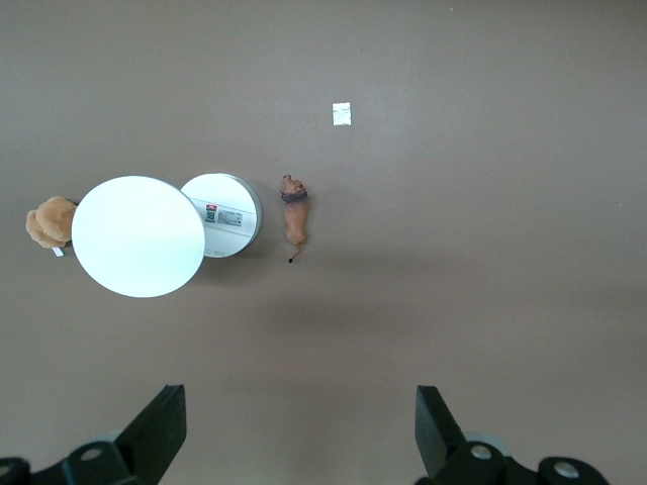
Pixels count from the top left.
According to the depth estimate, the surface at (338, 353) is 60.9 centimetres from the camera.
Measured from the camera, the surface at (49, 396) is 64.9 centimetres away.
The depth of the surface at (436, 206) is 55.9 centimetres.
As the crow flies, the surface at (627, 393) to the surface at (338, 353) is 44.9 centimetres.
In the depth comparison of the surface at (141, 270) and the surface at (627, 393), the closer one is the surface at (141, 270).
